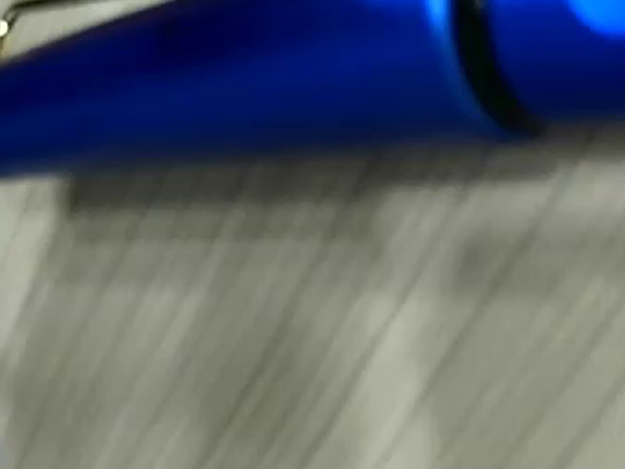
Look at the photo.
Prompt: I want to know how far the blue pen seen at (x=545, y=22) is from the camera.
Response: 54mm

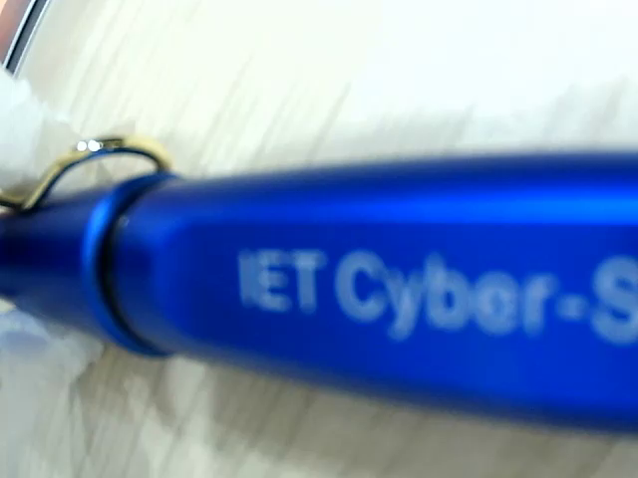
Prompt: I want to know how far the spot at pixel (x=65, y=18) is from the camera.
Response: 101mm

